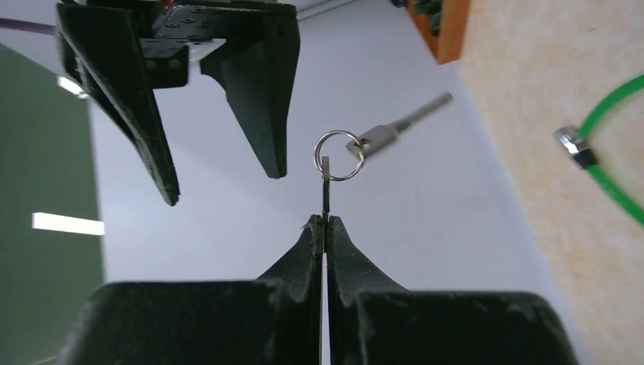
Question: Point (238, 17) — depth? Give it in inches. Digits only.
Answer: 6.0

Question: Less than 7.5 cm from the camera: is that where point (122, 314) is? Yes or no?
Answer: yes

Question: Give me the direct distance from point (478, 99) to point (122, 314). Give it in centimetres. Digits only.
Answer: 73.0

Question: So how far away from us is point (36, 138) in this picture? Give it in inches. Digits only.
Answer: 61.4

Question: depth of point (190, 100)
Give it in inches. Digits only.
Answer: 34.4

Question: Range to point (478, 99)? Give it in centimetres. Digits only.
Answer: 66.1

